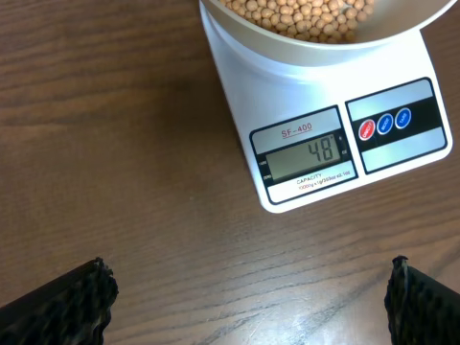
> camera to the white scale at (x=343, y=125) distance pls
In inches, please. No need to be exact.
9 in.
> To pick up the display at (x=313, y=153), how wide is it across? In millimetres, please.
21 mm.
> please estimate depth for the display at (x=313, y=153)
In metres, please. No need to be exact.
0.22 m.
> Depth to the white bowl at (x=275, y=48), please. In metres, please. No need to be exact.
0.16 m.
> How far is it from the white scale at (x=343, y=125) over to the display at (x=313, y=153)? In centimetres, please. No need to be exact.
3 cm.
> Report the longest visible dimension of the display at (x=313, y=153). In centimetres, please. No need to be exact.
5 cm.
